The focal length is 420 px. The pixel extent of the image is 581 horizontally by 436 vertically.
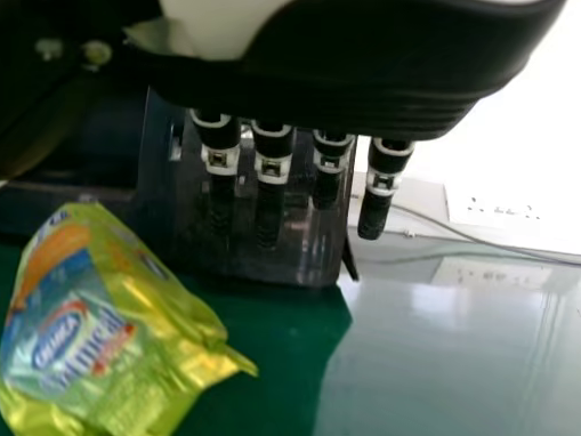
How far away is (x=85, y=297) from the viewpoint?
0.084 meters

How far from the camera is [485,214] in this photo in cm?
70.7

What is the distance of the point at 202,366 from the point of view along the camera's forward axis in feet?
0.283

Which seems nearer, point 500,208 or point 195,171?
point 195,171

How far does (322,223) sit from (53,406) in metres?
0.183

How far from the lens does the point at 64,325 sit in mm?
81

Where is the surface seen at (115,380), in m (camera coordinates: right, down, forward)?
(-0.039, 0.037, 0.085)

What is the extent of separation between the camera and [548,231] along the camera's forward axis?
68.5cm

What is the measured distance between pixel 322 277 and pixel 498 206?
1.931 ft

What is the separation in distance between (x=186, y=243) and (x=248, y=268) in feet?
0.129

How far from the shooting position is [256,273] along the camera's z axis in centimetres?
24.3

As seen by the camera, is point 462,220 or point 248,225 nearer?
point 248,225

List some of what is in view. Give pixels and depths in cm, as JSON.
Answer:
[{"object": "packet", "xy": [103, 350], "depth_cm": 8.5}]

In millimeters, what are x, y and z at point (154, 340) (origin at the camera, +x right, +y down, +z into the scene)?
(-30, 27, 87)

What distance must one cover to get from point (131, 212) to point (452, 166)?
630 mm

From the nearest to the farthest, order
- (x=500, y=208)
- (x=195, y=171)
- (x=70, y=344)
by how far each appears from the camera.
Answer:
(x=70, y=344), (x=195, y=171), (x=500, y=208)

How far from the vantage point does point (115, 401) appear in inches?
3.33

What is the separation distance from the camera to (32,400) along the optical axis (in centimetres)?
7.8
